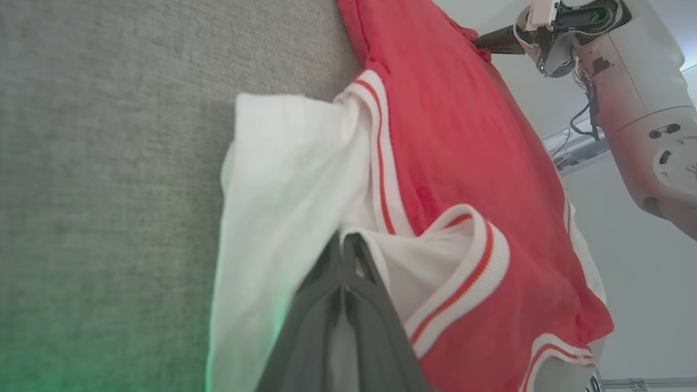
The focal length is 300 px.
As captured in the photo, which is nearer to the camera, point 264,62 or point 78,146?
point 78,146

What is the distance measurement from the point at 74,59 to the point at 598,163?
150.3 cm

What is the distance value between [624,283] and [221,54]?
4.790ft

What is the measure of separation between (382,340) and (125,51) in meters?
0.09

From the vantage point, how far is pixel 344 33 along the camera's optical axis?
0.466ft

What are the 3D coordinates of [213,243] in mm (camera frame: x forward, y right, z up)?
(77, -34, -12)

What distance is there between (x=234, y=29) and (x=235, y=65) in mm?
15

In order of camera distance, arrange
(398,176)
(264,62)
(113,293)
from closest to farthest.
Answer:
1. (113,293)
2. (264,62)
3. (398,176)

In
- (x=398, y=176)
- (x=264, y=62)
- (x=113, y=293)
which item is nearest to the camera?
(x=113, y=293)

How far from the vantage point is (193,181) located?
0.252 ft

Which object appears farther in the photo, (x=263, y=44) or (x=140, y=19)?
(x=263, y=44)

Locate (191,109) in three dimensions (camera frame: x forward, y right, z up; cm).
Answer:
(8.1, -4.3, 2.4)

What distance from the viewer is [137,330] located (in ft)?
0.20

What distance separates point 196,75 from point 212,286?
5.9cm

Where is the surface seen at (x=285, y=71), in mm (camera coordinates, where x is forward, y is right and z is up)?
(108, -23, 45)

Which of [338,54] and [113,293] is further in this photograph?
[338,54]

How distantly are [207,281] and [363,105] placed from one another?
0.277 feet

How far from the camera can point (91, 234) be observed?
6.1cm

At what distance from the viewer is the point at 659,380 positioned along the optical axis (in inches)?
37.81

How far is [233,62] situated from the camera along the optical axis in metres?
0.09

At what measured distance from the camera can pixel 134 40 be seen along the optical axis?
0.250 ft

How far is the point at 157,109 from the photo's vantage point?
0.247 feet

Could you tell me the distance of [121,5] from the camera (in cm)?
7.6
